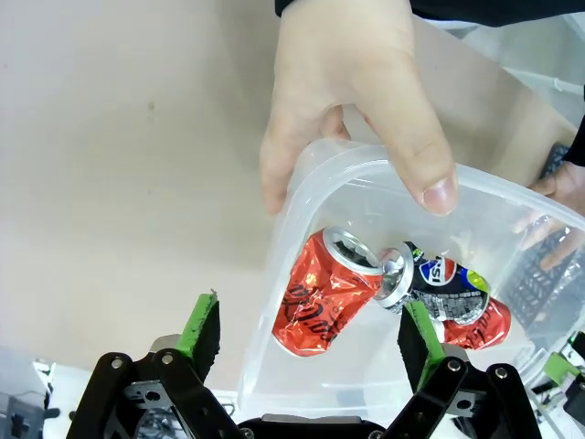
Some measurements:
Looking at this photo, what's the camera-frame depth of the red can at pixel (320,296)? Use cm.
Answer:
23.9 cm
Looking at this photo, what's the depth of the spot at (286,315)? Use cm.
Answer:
24.3 cm
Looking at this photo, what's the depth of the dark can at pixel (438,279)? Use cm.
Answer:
26.4 cm
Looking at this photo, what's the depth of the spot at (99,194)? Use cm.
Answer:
31.9 cm
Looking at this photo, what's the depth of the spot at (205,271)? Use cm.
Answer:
38.8 cm
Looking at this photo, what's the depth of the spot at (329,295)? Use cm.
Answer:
23.8 cm
